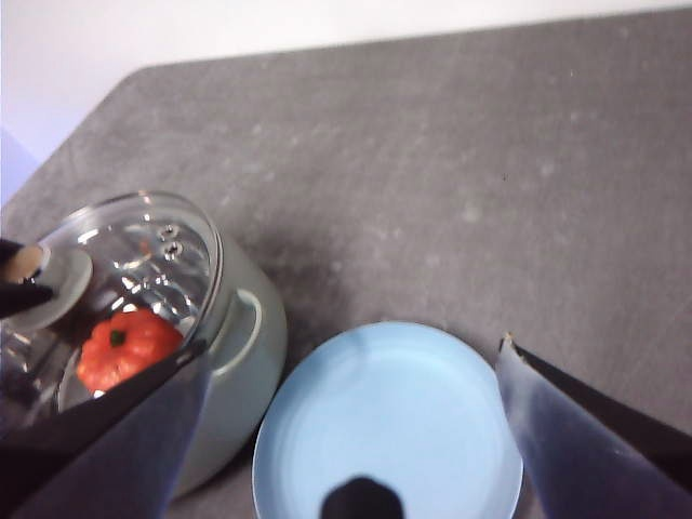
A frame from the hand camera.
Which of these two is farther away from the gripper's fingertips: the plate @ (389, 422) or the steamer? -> The plate.
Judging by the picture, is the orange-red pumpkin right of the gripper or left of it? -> Left.
